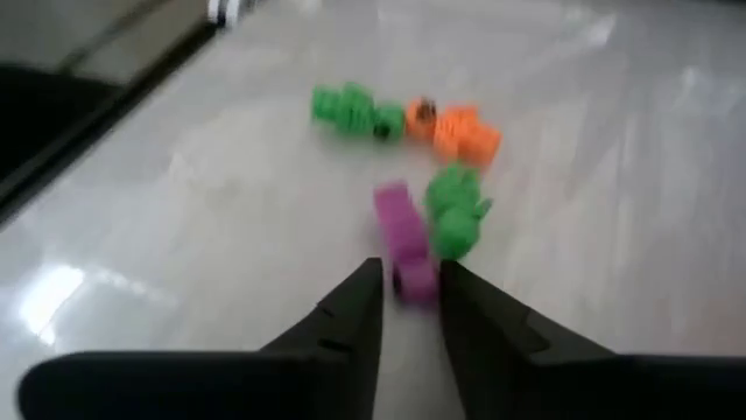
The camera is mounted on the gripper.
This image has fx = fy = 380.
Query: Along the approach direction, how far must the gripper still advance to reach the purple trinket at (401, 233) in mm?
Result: 6
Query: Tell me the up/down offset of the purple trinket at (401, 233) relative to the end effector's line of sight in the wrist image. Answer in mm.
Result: up: 11
